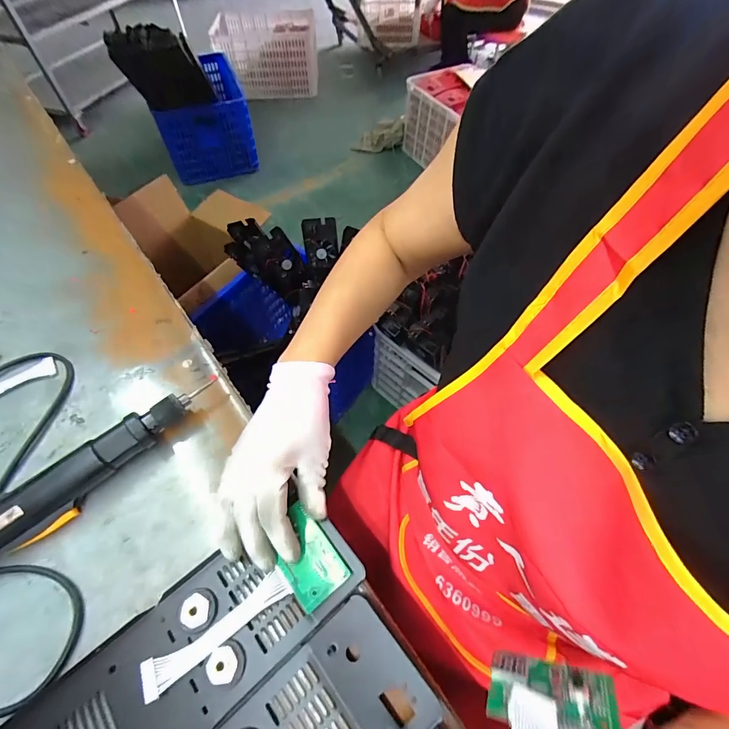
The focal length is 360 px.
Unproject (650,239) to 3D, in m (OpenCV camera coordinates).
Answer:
(0.122, -0.053, 0.160)

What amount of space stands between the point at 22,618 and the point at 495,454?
0.407m

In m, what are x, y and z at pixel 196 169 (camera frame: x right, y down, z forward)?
(-0.875, -1.010, 1.887)

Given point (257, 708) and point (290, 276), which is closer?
point (257, 708)

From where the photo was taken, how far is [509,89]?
0.208 meters

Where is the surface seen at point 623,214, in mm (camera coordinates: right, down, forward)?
(118, -68, 172)

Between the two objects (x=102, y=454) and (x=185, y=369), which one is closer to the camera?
(x=102, y=454)

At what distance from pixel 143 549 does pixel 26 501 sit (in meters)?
0.110

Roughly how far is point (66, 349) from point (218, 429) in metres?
0.230

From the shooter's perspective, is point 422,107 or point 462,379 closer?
point 462,379

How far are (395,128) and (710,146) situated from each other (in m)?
2.279

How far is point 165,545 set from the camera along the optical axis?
0.321 metres

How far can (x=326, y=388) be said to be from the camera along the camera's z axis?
32.2 cm

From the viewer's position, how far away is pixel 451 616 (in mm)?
403

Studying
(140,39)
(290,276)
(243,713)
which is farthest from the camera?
(140,39)

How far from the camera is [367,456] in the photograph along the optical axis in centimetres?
51.5

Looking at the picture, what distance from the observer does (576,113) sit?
0.178 meters

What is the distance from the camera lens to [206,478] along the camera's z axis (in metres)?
0.353

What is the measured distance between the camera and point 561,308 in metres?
0.199

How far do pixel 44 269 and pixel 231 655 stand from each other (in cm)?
56.4

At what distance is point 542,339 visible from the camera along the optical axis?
210 mm

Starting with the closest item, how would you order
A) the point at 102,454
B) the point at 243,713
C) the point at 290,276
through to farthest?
the point at 243,713, the point at 102,454, the point at 290,276

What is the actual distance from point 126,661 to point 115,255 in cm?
49.2
